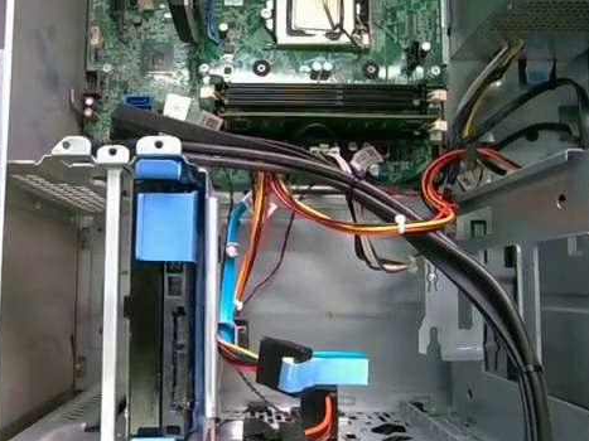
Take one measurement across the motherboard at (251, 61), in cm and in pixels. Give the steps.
Real size ≈ 24.4 cm
Opposite edges: (86, 61), (443, 61)
Size in the image = 443 - 86 = 357 px
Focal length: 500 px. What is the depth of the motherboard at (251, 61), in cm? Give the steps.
Distance = focal length × real size / size in the image = 500 × 24.4 / 357 = 34.2 cm
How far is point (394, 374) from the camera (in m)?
0.34
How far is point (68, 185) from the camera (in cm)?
23.8
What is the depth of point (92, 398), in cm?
27.8
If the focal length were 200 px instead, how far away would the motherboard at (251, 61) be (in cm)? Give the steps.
Distance = focal length × real size / size in the image = 200 × 24.4 / 357 = 13.7 cm
